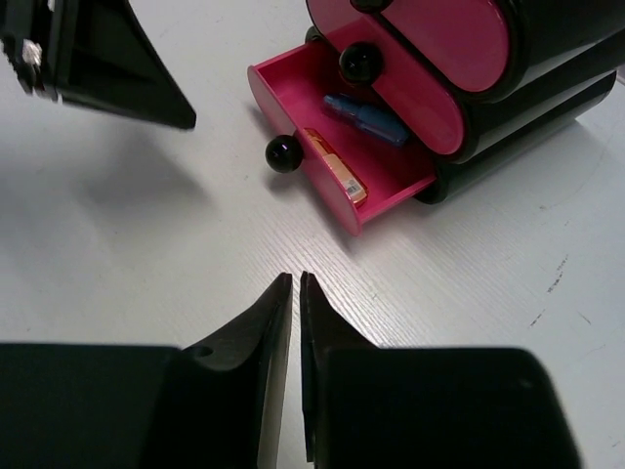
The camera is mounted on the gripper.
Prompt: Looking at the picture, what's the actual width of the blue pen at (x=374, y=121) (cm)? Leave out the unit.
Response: 2.2

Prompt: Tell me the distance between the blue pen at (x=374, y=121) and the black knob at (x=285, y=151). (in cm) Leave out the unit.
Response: 8.6

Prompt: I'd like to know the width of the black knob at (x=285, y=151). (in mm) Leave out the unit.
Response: 29

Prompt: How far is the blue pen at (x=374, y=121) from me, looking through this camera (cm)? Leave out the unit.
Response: 32.8

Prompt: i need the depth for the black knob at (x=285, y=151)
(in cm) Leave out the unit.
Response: 29.9

